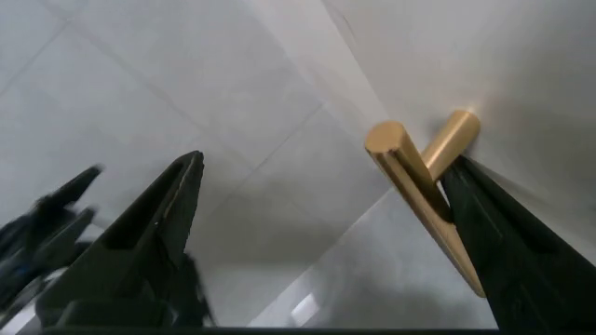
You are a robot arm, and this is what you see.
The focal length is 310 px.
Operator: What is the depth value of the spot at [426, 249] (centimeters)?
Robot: Approximately 78.9 cm.
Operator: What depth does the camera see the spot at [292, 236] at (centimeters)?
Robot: 81.6 cm.
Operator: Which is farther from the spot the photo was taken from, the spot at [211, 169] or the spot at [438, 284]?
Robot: The spot at [438, 284] lies farther out.
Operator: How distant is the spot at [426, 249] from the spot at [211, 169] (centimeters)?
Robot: 57.6 cm
